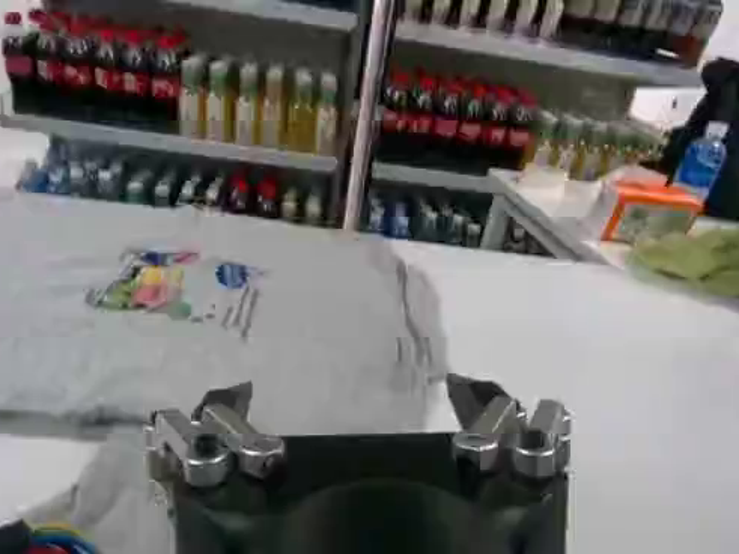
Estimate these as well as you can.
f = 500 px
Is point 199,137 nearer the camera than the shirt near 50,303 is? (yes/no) No.
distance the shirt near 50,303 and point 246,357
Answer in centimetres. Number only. 18.1
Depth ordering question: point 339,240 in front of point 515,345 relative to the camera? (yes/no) No.
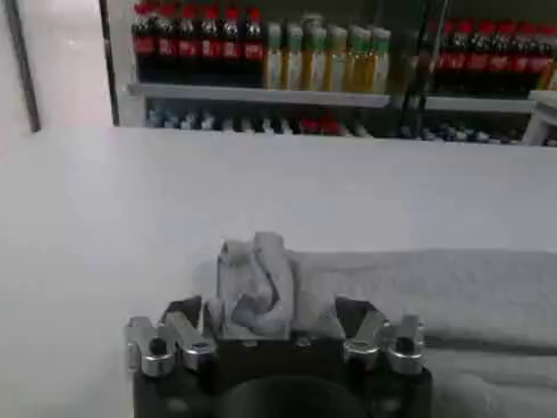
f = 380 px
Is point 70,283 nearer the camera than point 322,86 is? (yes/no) Yes.
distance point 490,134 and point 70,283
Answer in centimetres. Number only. 163.2
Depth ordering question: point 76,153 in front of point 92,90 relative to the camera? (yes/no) Yes.
